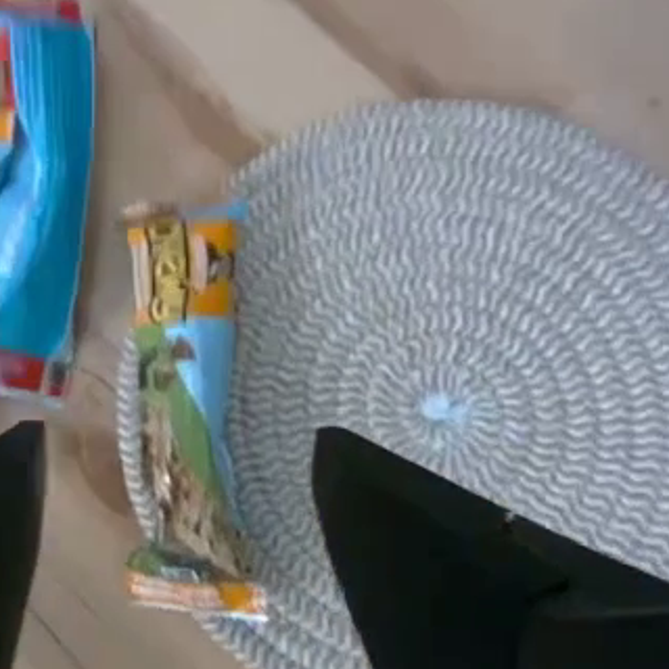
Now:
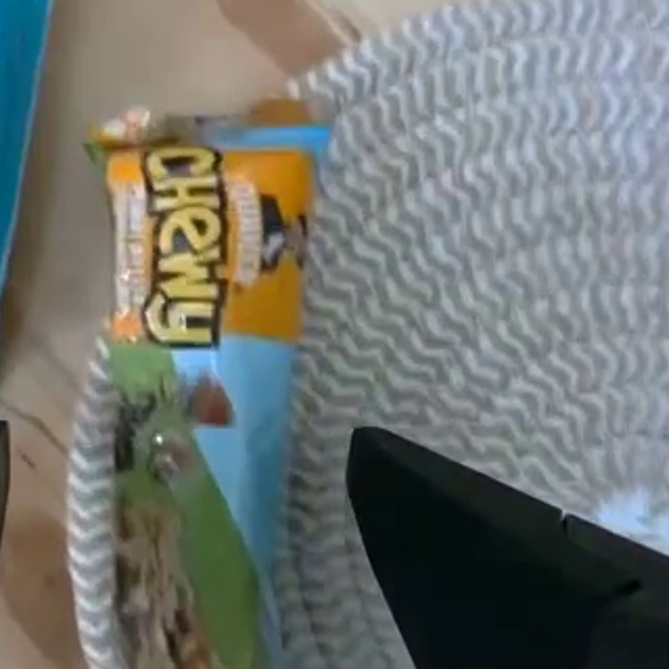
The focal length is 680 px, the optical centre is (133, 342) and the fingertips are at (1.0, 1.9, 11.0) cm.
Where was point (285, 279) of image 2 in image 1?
[221, 286]
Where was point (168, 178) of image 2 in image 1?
[158, 236]
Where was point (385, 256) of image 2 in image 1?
[288, 270]
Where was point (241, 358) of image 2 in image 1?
[199, 327]
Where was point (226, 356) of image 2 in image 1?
[190, 326]
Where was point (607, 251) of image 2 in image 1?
[418, 259]
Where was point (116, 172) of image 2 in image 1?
[131, 236]
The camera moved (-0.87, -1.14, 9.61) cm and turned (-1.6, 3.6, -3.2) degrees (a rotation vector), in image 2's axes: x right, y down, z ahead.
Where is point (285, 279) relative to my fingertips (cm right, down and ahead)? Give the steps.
Same point in image 1: (221, 286)
Lens distortion: small
Corrected for the turn = (221, 286) rotated by (1.6, -3.6, 3.2) degrees = (182, 271)
Shift in x = 182 - 285 = -103 px
Pixels from centre = 182 - 133 = 49 px
Depth = (focal length × move right - pixels from centre × move ahead) / shift = (680 × (-0.87) - 49 × 9.61) / (-103) = (-591.6 - 470.89) / (-103) = -1062.49 / (-103) = 10.3 cm
Right of the camera = (x - centre x) × depth / focal length = (285 - 133) × 10.3 / 680 = 2.3 cm
Down from the camera = (y - centre y) × depth / focal length = (279 - 342) × 10.3 / 680 = -1.0 cm
From the fingertips = (right, down, depth) - fingertips = (2.3, -1.0, 10.3) - (1.0, 1.9, 11.0) = (1.3, -2.9, -0.7) cm
If I closed now, would that point be between the fingertips? no
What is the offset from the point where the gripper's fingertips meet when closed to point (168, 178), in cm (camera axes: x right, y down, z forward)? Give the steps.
Same point in image 1: (158, 236)
Lens distortion: small
Corrected for the turn = (158, 236) rotated by (1.6, -3.6, 3.2) degrees = (122, 217)
Shift in x = 122 - 168 = -46 px
Pixels from centre = 122 - 133 = -11 px
Depth = (focal length × move right - pixels from centre × move ahead) / shift = (680 × (-0.87) - (-11) × 9.61) / (-46) = (-591.6 - (-105.71)) / (-46) = -485.89 / (-46) = 10.6 cm
Right of the camera = (x - centre x) × depth / focal length = (168 - 133) × 10.6 / 680 = 0.5 cm
Down from the camera = (y - centre y) × depth / focal length = (178 - 342) × 10.6 / 680 = -2.6 cm
From the fingertips = (right, down, depth) - fingertips = (0.5, -2.6, 10.6) - (1.0, 1.9, 11.0) = (-0.5, -4.5, -0.4) cm
If I closed now, would that point be between the fingertips? no
